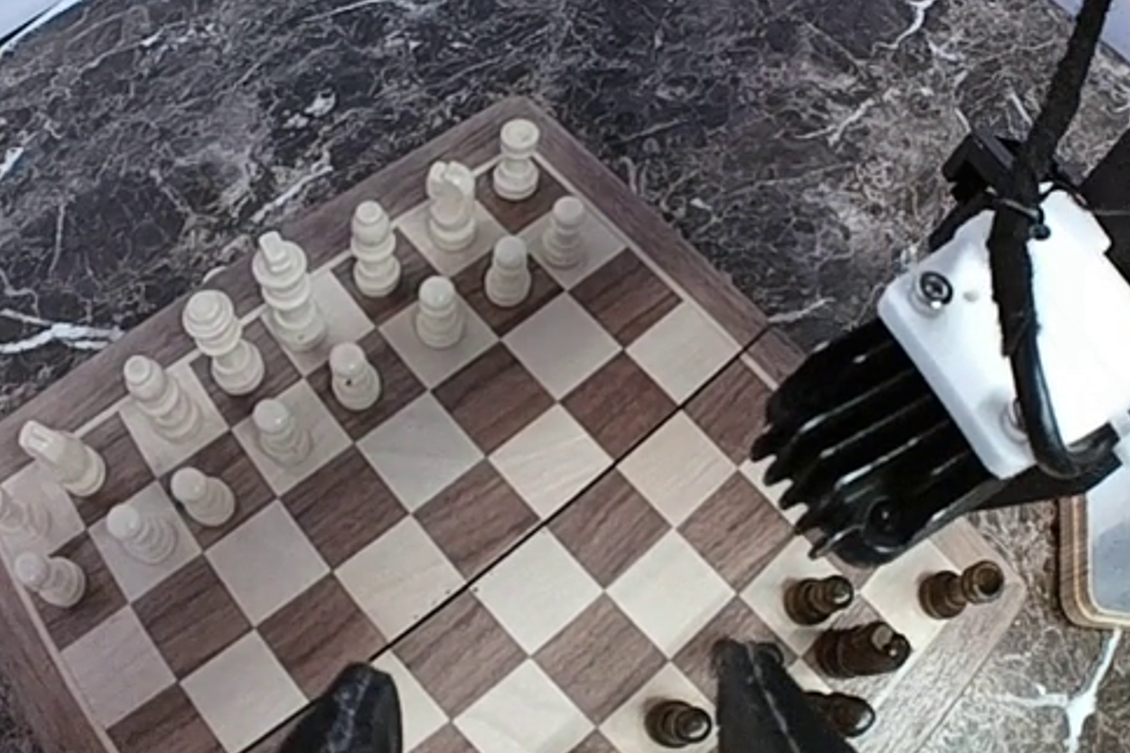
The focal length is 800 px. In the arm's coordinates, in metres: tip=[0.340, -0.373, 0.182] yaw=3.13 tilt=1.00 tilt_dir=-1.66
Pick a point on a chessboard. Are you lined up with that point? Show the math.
Chessboard: at (532, 534)
Going straight down, the gripper lands at: (504, 715)
Offset right in the image ≈ 0.008 m
Offset up in the image ≈ 0.057 m
Image right, in the arm's axes = (cos(yaw), sin(yaw)) = (cos(3.13), sin(3.13)) = (-1.000, 0.012)
Image up, in the arm's axes = (-sin(yaw), cos(yaw)) = (-0.012, -1.000)
Move = offset right * image right + offset up * image up = 0.008 * (-1.000, 0.012) + 0.057 * (-0.012, -1.000) = (-0.009, -0.057) m
Goal = tip + move = (0.340, -0.373) + (-0.009, -0.057) = (0.331, -0.430) m
Length of the move = sqrt((-0.009)^2 + (-0.057)^2) = 0.058 m
Lined up (within 0.02 m)? 0.058 >= 0.02, so no
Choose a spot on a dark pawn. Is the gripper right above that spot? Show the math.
Dark pawn: at (812, 599)
Going straight down, the gripper lands at: (504, 715)
Offset right in the image ≈ 0.092 m
Offset up in the image ≈ 0.030 m
Image right, in the arm's axes = (cos(yaw), sin(yaw)) = (cos(3.13), sin(3.13)) = (-1.000, 0.012)
Image up, in the arm's axes = (-sin(yaw), cos(yaw)) = (-0.012, -1.000)
Move = offset right * image right + offset up * image up = 0.092 * (-1.000, 0.012) + 0.030 * (-0.012, -1.000) = (-0.092, -0.029) m
Goal = tip + move = (0.340, -0.373) + (-0.092, -0.029) = (0.248, -0.402) m
Length of the move = sqrt((-0.092)^2 + (-0.029)^2) = 0.096 m
Lined up (within 0.02 m)? 0.096 >= 0.02, so no
